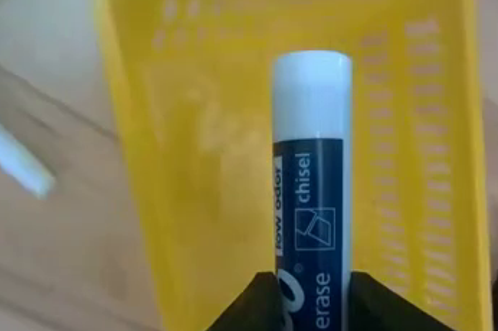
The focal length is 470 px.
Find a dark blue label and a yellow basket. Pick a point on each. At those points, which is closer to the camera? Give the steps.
Dark blue label: at (305, 157), depth ≈ 9.7 cm
Yellow basket: at (200, 20), depth ≈ 13.8 cm
Compare the depths: 9.7 < 13.8
Answer: dark blue label
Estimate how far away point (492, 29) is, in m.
0.220
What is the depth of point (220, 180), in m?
0.182
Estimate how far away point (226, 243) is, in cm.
18.8
